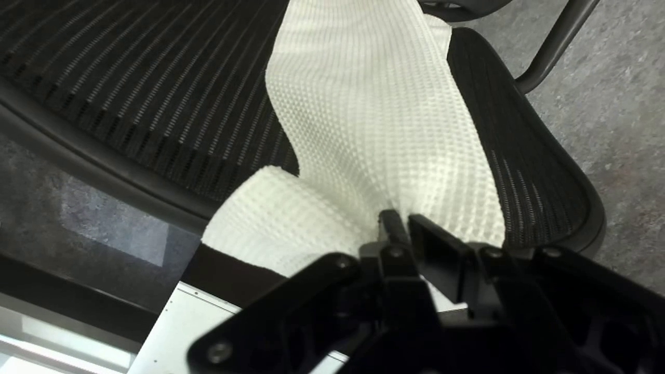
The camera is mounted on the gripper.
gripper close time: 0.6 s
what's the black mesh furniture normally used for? It's normally used for sitting on.
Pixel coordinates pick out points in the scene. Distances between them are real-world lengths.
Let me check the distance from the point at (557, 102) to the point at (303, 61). 116 cm
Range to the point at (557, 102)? 117 cm
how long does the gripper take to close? 0.6 s
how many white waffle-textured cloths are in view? just one
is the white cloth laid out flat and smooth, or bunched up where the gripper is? bunched up
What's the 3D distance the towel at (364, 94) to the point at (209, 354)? 18 cm
